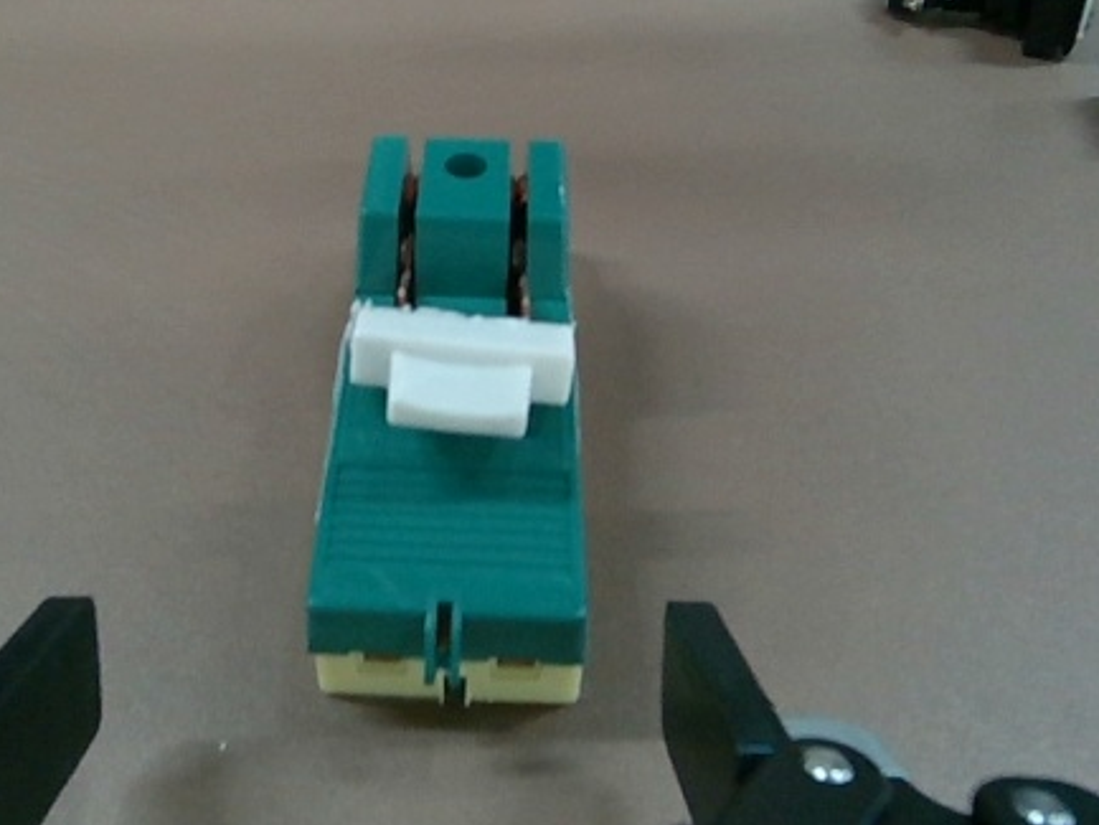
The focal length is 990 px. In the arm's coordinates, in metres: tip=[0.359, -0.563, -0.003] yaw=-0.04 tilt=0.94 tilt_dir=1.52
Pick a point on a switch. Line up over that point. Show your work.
Switch: pixel (453, 455)
Going straight down, the gripper lands at: (380, 659)
Error right in the picture ~ 0.012 m
Error up in the picture ~ 0.023 m
Picture right, in the arm's axes = (cos(yaw), sin(yaw)) = (cos(-0.04), sin(-0.04)) = (0.999, -0.040)
Picture up, in the arm's axes = (-sin(yaw), cos(yaw)) = (0.040, 0.999)
Move = error right * picture right + error up * picture up = 0.012 * (0.999, -0.040) + 0.023 * (0.040, 0.999) = (0.013, 0.022) m
Target = tip + move = (0.359, -0.563) + (0.013, 0.022) = (0.372, -0.541) m
Distance to move = sqrt(0.013**2 + 0.022**2) = 0.026 m
Lined up already (within 0.02 m)? 0.026 >= 0.02, so no
